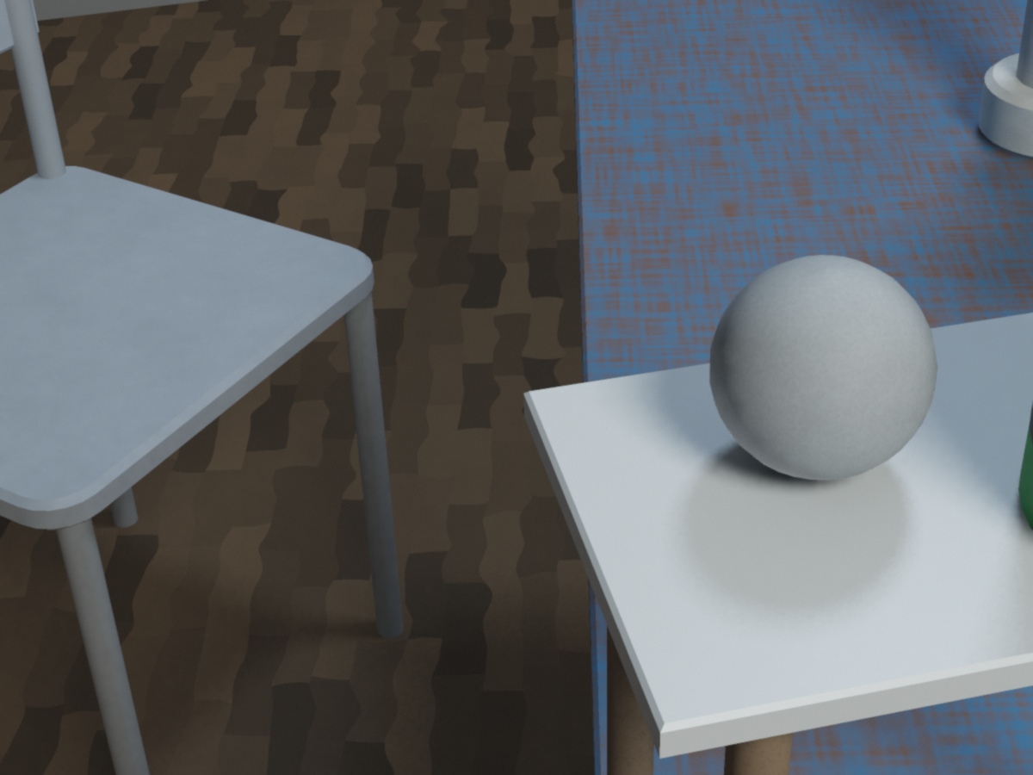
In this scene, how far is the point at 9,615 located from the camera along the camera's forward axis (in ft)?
6.10

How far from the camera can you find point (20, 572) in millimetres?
1918

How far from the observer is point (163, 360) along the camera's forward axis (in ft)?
4.71

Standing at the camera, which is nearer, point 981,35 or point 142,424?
point 981,35

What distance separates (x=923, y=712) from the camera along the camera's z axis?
0.60m

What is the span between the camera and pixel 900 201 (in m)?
0.90

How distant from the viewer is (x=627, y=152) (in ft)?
3.15

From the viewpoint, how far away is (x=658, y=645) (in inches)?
11.49

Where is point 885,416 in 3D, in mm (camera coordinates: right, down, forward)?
(67, 5, 304)

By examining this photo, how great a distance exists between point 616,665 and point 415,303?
198.8cm

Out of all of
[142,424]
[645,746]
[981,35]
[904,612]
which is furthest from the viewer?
[142,424]

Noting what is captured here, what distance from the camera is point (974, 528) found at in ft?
1.03

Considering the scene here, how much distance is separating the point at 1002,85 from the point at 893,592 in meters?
0.70

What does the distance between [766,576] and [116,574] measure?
5.542 ft

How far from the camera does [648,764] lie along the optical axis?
40.9 centimetres

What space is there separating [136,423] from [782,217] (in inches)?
25.99

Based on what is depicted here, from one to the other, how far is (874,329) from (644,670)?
74 millimetres

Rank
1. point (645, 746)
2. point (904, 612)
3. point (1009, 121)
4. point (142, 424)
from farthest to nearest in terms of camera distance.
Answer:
point (142, 424), point (1009, 121), point (645, 746), point (904, 612)

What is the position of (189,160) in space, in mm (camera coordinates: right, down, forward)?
(-532, -369, 2740)

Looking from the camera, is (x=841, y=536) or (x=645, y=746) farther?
(x=645, y=746)

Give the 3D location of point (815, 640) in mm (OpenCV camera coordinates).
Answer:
(52, 44, 292)

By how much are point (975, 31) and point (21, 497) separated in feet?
2.53
